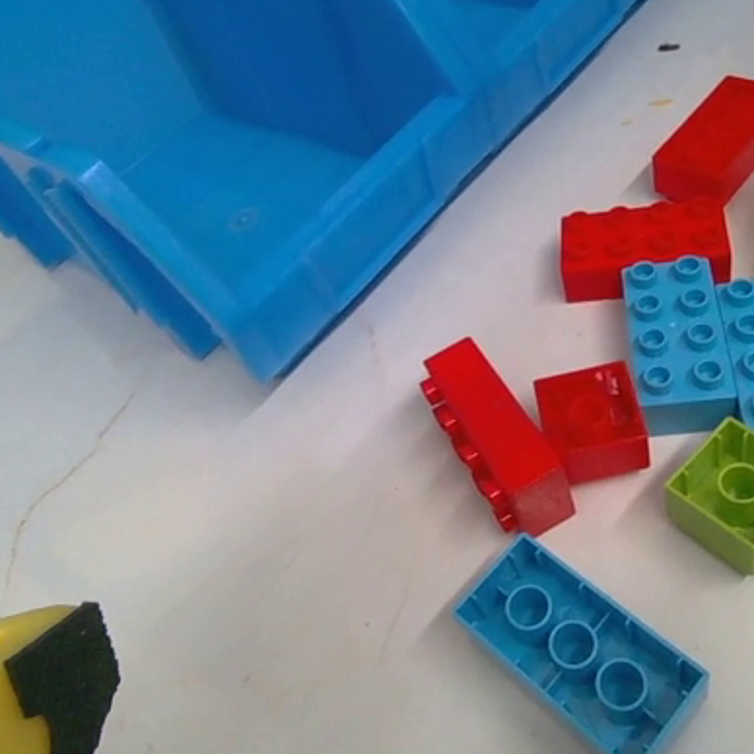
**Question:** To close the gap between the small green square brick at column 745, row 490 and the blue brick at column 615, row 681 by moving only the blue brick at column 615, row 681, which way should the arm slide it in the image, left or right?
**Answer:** right

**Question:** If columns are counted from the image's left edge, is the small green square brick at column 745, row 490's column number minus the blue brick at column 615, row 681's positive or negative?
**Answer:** positive

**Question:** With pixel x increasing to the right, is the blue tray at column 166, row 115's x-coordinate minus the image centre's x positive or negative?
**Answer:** negative

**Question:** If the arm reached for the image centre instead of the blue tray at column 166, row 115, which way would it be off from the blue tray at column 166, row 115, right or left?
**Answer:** right

